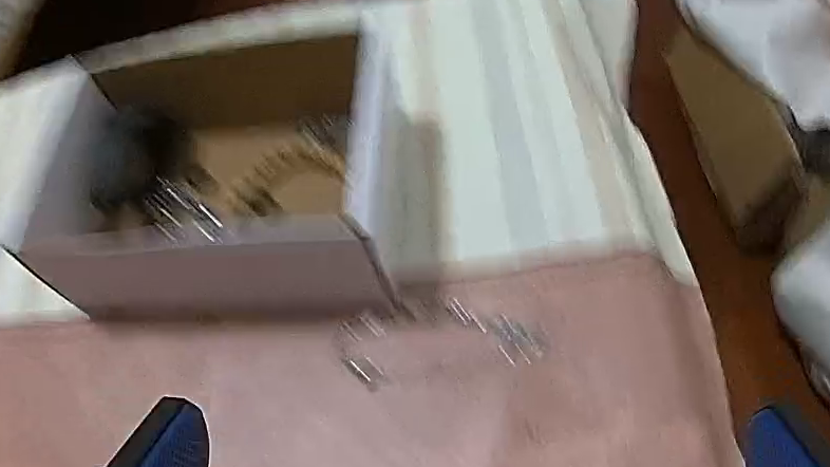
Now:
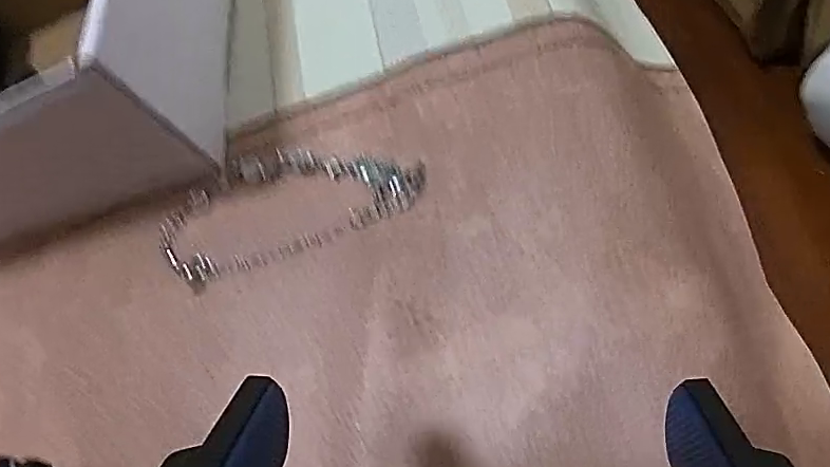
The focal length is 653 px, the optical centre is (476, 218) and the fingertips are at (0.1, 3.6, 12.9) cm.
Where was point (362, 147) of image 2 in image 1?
[500, 310]
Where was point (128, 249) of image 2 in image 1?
[303, 346]
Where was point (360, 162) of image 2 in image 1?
[498, 321]
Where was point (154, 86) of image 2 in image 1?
[379, 244]
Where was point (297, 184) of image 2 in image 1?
[450, 327]
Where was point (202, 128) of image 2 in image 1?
[392, 275]
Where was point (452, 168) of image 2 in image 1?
[563, 339]
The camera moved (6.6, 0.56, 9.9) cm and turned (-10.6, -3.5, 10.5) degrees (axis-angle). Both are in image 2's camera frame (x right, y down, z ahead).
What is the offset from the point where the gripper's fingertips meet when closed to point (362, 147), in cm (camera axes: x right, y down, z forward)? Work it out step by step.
Match in image 1: (500, 310)
Lens distortion: small
Corrected for the turn = (500, 310) rotated by (10.6, 3.5, -10.5) degrees = (545, 180)
Parallax in x = 545 - 362 = 183 px
Pixels from centre = 545 - 476 = 69 px
Depth = (focal length * move right - pixels from centre * move ahead) / parallax = (653 * 6.6 - 69 * 9.9) / 183 = (4309.8 - 683.1) / 183 = 3626.7 / 183 = 19.8 cm
Right of the camera = (x - centre x) * depth / focal length = (362 - 476) * 19.8 / 653 = -3.5 cm
Down from the camera = (y - centre y) * depth / focal length = (147 - 218) * 19.8 / 653 = -2.2 cm
Offset = (right, down, depth) - fingertips = (-3.5, -2.2, 19.8) - (0.1, 3.6, 12.9) = (-3.6, -5.8, 6.9) cm
Would closing now pinch that exact spot? no
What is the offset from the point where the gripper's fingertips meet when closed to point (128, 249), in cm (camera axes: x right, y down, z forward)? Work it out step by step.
Match in image 1: (303, 346)
Lens distortion: too large to triangulate
Depth: about 20.2 cm
Right of the camera: about -12.0 cm
Down from the camera: about 1.1 cm
Offset = (right, down, depth) - fingertips = (-12.0, 1.1, 20.2) - (0.1, 3.6, 12.9) = (-12.1, -2.5, 7.3) cm
Would closing now pinch that exact spot? no
